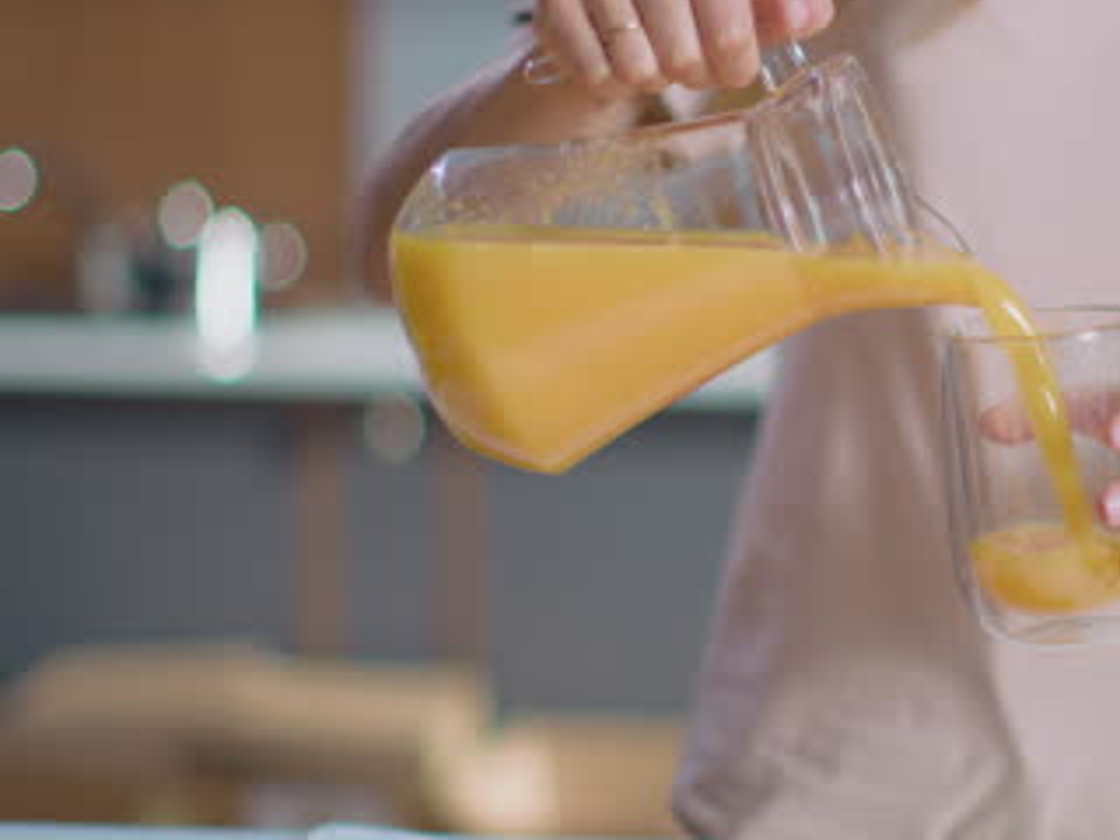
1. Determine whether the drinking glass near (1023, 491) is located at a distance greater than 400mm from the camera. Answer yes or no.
yes
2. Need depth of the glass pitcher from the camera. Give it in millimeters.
964
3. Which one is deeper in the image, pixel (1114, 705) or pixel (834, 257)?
pixel (1114, 705)
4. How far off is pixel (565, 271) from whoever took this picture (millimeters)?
967
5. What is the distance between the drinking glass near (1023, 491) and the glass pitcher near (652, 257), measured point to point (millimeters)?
168
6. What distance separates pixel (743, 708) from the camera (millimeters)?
1211
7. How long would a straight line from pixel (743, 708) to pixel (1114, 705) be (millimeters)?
182
